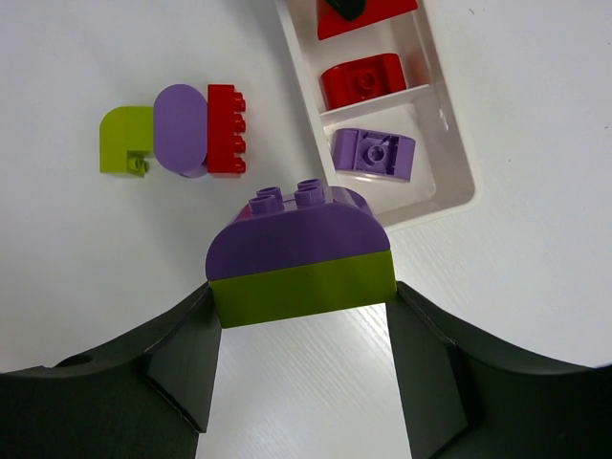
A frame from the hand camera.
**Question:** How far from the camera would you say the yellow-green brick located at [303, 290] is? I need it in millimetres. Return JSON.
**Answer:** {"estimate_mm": 128}

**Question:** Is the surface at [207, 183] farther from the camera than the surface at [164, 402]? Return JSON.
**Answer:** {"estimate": true}

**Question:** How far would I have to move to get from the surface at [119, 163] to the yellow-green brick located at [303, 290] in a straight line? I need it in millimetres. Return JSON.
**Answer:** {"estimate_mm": 203}

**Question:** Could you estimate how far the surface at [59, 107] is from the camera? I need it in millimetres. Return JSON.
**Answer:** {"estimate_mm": 290}

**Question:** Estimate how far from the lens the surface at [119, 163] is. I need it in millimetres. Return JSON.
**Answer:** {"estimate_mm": 264}

